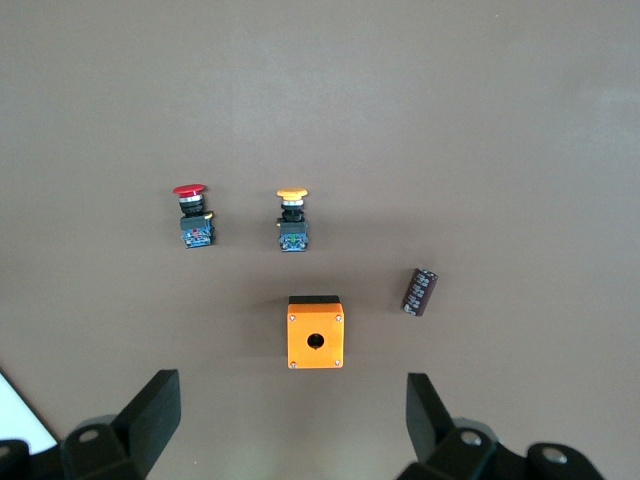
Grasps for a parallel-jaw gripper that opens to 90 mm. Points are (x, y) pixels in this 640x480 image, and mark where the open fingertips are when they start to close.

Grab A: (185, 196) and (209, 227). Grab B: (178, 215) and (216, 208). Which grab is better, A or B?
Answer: B

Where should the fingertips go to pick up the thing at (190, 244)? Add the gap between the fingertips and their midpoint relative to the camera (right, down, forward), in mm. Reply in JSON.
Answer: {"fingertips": [[176, 218], [220, 211]], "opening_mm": 58, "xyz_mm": [-162, -35, 506]}

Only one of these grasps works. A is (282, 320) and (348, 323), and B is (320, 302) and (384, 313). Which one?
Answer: A

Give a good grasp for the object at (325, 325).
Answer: [[281, 330], [348, 330]]

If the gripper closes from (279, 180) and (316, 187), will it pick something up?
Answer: No

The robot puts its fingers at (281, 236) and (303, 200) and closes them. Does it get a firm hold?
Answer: No

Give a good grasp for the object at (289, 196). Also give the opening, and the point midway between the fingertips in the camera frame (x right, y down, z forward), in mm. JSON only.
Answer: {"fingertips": [[270, 219], [313, 218]], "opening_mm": 57, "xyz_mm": [-40, -30, 514]}

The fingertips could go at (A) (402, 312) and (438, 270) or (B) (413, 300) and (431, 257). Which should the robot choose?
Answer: A

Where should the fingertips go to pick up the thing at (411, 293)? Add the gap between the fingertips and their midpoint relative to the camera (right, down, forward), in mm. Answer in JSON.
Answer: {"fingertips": [[412, 317], [427, 261]], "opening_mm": 85, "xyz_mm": [138, 69, 548]}

